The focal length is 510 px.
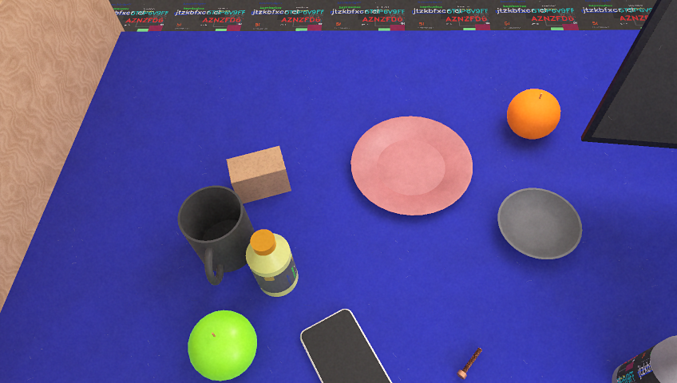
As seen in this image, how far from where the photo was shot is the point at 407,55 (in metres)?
0.934

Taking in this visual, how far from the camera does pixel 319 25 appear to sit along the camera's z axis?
2.249 m

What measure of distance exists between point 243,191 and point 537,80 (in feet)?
1.773

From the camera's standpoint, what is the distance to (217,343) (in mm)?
593

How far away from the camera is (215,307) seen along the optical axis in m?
0.697

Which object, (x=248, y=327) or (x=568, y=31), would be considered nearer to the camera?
(x=248, y=327)

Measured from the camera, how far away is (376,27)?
2218 millimetres

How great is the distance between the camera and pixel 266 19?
7.516 feet

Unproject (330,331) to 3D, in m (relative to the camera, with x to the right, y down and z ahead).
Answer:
(-0.011, 0.184, 0.662)

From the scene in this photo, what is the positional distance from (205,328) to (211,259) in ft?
0.287

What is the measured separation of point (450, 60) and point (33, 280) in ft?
2.521

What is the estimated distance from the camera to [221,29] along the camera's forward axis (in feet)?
7.462

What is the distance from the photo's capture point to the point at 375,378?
62.7 cm

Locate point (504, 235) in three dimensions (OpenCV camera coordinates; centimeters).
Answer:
(23.1, 6.2, 70.2)

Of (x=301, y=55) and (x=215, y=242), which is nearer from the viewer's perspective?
(x=215, y=242)

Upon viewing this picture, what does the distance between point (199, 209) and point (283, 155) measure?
7.04 inches

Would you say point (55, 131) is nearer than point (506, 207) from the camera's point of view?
No

